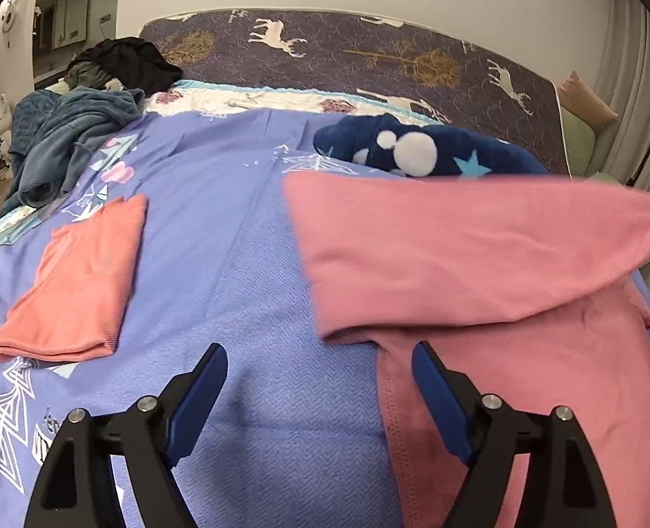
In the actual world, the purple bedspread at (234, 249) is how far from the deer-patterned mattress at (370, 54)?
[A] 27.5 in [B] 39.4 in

B

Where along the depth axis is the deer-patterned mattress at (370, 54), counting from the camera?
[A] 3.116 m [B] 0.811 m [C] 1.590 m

B

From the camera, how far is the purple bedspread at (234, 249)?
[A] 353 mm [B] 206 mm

B

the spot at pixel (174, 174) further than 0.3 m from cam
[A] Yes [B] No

A

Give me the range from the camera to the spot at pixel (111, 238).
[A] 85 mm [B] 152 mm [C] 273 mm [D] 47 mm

C

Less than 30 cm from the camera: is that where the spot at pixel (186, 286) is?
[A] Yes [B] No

A

